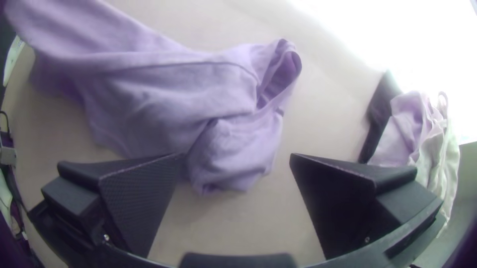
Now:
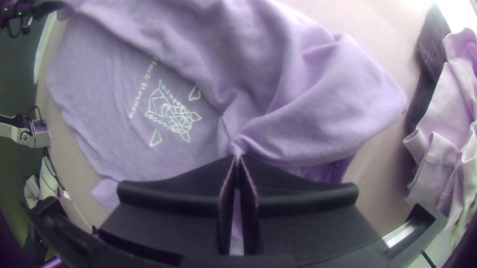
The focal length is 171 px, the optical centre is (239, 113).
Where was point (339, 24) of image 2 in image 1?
[316, 99]
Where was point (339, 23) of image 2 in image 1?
[316, 99]
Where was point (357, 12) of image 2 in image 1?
[329, 89]
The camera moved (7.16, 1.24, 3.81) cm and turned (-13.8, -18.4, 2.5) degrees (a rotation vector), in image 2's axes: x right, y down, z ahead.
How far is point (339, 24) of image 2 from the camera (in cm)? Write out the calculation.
Same point in image 1: (316, 99)
Lens distortion: too large to triangulate
Depth by eye ≈ 12.4 cm
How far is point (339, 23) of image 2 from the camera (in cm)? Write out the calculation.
Same point in image 1: (316, 99)
Lens distortion: too large to triangulate
Depth by eye ≈ 12.4 cm
